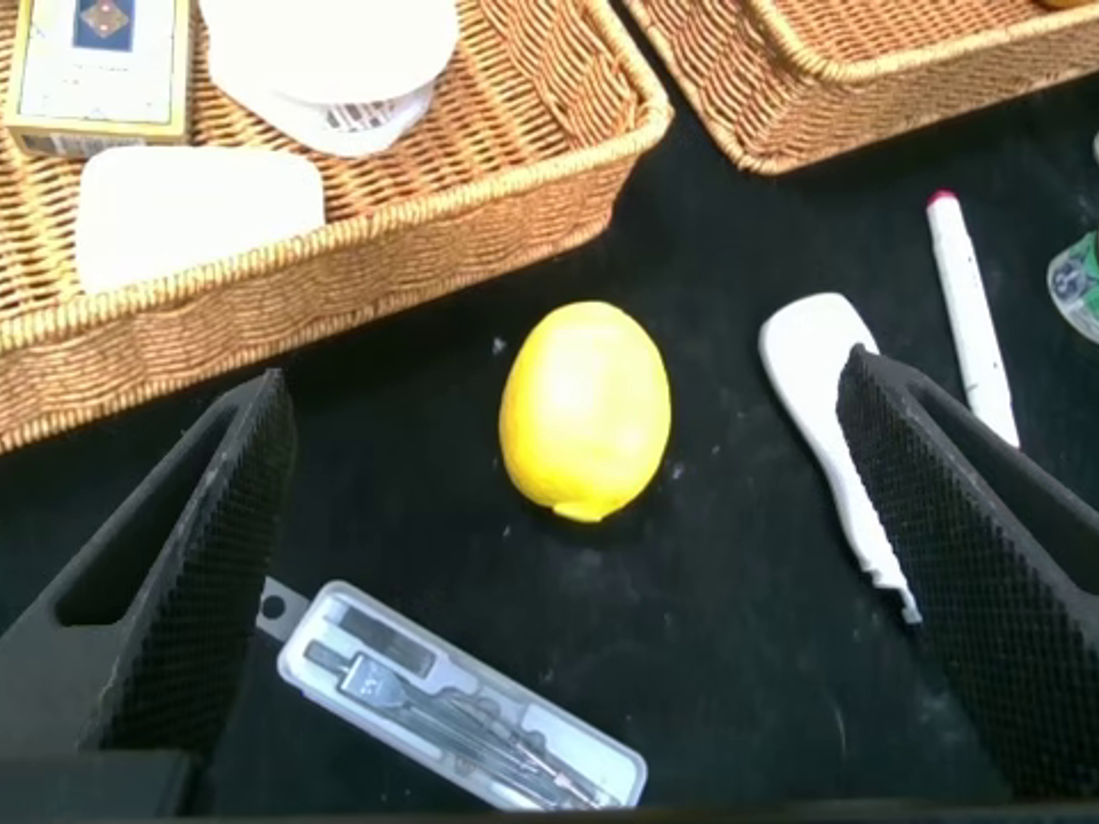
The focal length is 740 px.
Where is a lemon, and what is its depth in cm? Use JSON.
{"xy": [584, 413], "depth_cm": 24.8}
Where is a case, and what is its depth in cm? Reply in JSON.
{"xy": [452, 710], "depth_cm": 24.2}
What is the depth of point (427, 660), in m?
0.246
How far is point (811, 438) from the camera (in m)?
0.317
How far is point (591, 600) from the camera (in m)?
0.278
